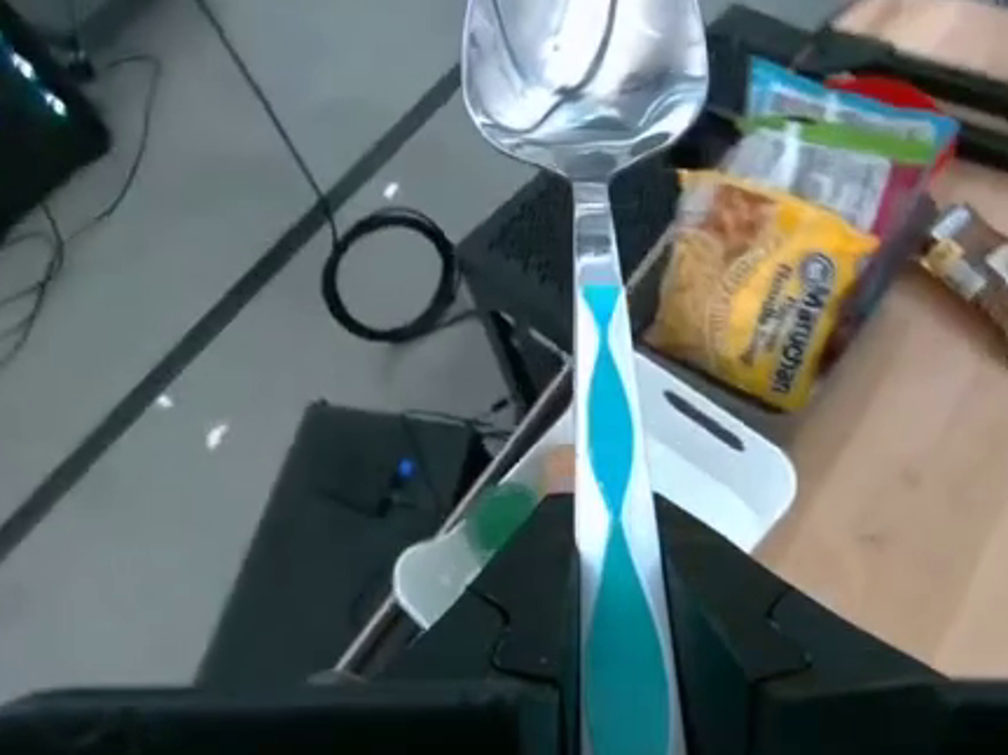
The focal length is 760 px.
Q: What does the yellow snack bag measure across, in mm?
A: ~105mm
Q: what depth is the yellow snack bag at
Use mm.
A: ~444mm
